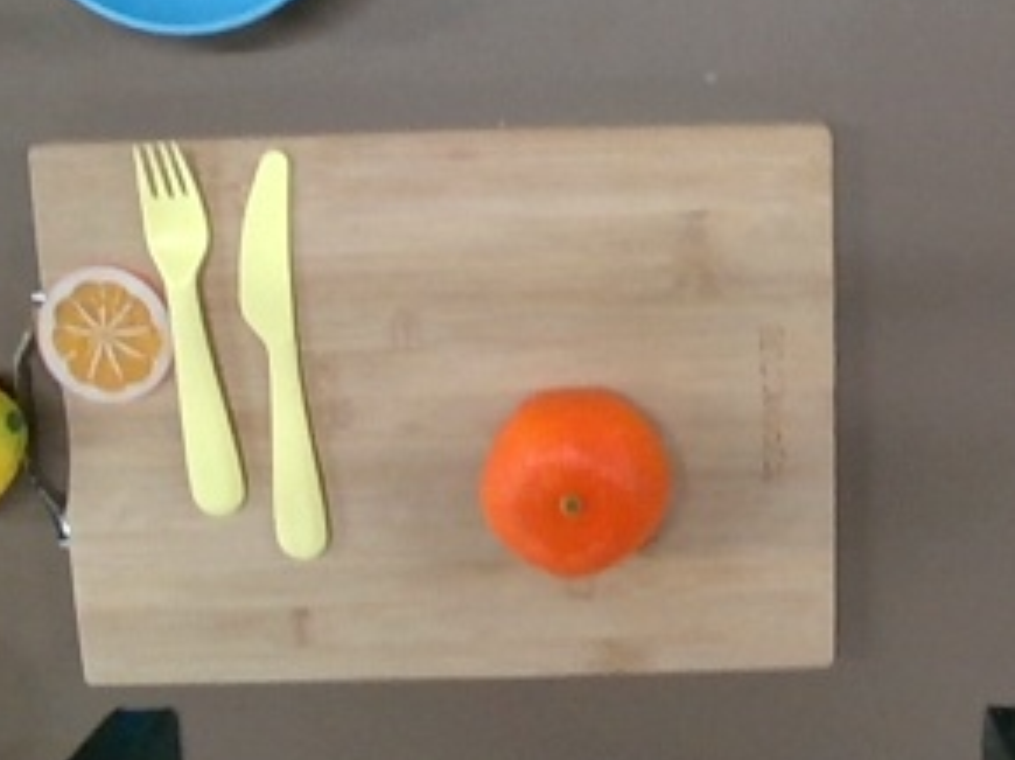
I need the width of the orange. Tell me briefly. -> Something like 74 millimeters.
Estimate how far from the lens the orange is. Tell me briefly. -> Estimated at 519 millimeters.
